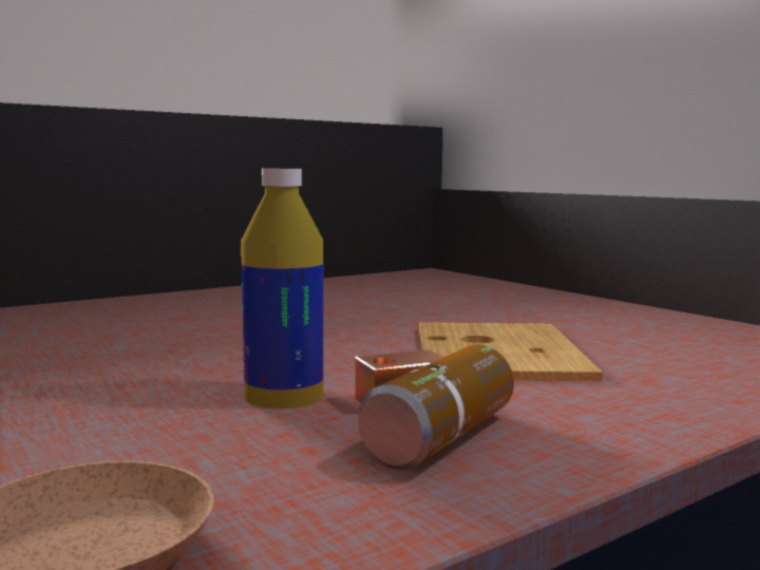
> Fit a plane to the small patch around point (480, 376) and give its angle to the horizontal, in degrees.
Approximately 51°.
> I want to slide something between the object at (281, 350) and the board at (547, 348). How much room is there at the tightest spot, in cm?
Approximately 10 cm.
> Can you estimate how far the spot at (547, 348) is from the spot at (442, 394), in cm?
Approximately 29 cm.
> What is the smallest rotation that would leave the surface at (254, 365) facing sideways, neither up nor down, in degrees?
Approximately 0°.
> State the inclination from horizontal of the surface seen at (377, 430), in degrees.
Approximately 90°.
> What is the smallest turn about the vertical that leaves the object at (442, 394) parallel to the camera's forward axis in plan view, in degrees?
Approximately 33°.
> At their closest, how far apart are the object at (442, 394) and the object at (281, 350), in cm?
Approximately 9 cm.
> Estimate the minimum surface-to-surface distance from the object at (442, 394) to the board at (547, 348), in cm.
Approximately 7 cm.
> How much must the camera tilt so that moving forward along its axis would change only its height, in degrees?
Approximately 81°.
